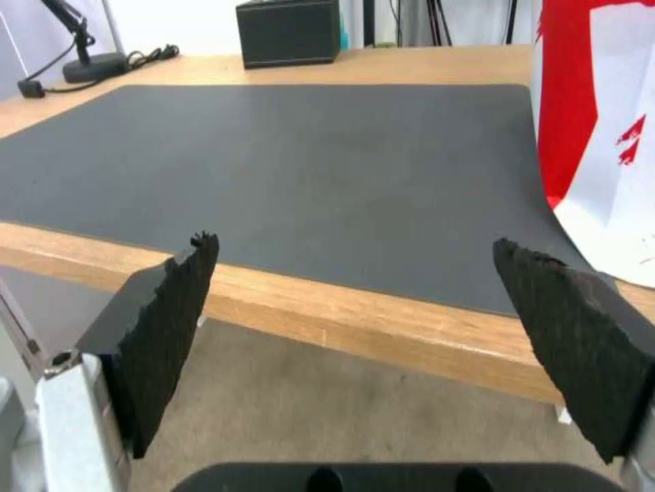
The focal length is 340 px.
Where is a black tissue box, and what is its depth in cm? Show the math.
Location: (280, 31)
Edges: (239, 34), (339, 28)
Span in the image = sqrt((339 - 239)^2 + (34 - 28)^2) = 100 px
Actual span: about 21.2 cm
Depth = focal length * actual span / span in the image = 340 * 21.2 / 100 = 72.1 cm
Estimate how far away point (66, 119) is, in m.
0.607
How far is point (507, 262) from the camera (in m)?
0.120
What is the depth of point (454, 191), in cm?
34.8
